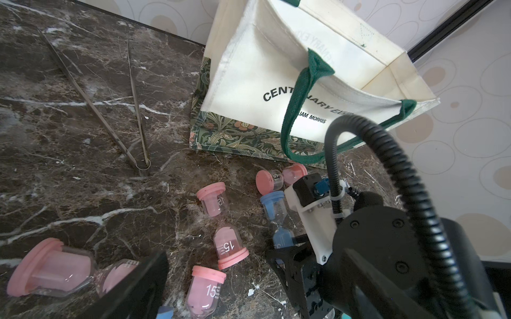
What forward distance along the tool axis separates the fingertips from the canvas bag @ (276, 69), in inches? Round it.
7 in.
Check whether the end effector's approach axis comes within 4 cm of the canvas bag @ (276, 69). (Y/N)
N.
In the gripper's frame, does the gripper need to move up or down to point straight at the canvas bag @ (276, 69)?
Up.
